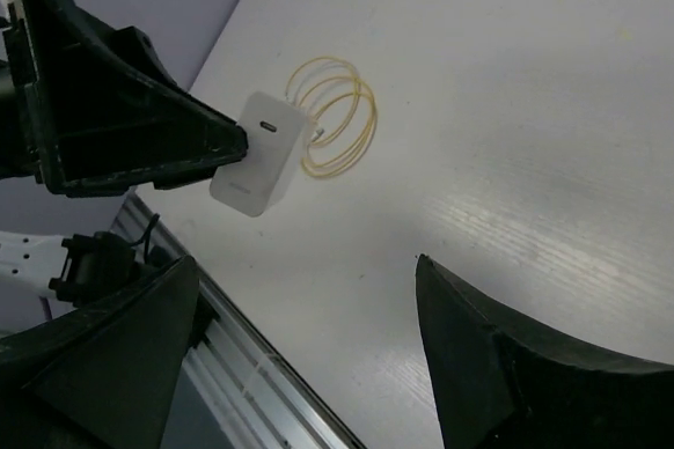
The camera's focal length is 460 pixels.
Check whether the plug @ 263,154 sits less than 3 cm away from the jaw tips. (Y/N) N
